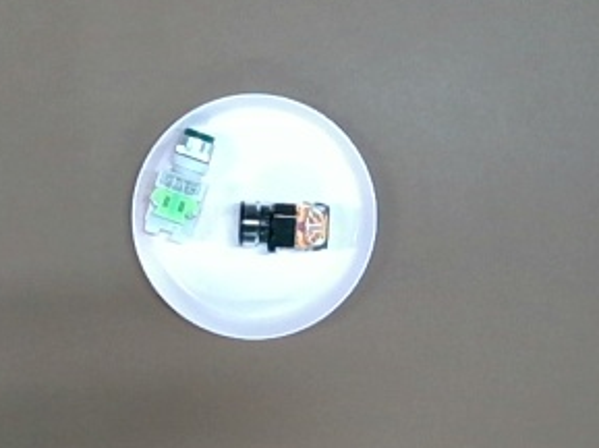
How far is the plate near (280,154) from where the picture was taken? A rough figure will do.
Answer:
~62 cm.
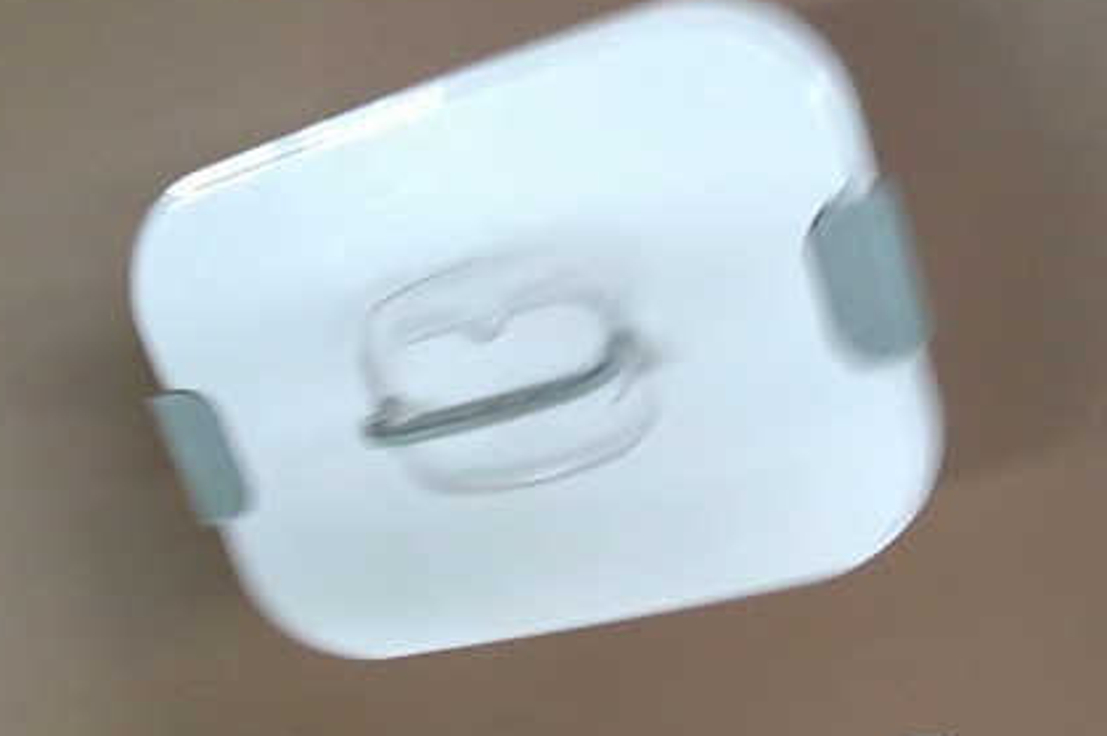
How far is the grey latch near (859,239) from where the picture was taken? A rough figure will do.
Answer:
~39 cm.
